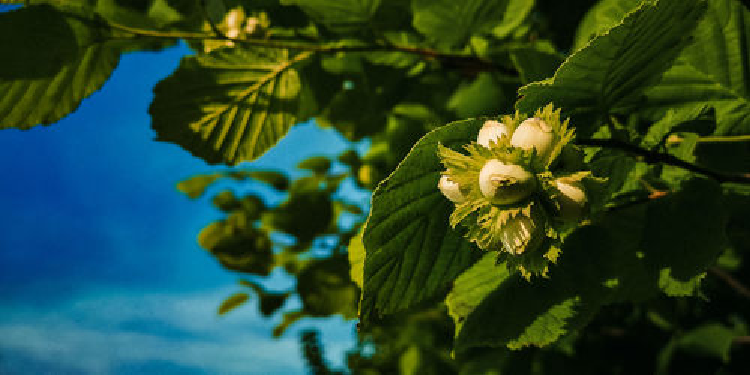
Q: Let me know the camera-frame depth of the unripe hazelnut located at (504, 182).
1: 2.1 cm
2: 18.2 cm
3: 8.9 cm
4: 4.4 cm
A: 2: 18.2 cm
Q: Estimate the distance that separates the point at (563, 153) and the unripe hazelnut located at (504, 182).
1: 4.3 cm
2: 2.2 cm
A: 2: 2.2 cm
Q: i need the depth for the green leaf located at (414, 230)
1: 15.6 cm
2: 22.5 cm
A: 2: 22.5 cm
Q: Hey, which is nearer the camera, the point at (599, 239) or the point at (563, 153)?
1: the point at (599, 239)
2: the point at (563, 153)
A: 2: the point at (563, 153)
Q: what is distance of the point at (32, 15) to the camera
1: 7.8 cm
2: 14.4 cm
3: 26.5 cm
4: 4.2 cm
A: 3: 26.5 cm
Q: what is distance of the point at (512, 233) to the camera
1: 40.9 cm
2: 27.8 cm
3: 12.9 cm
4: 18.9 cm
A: 4: 18.9 cm
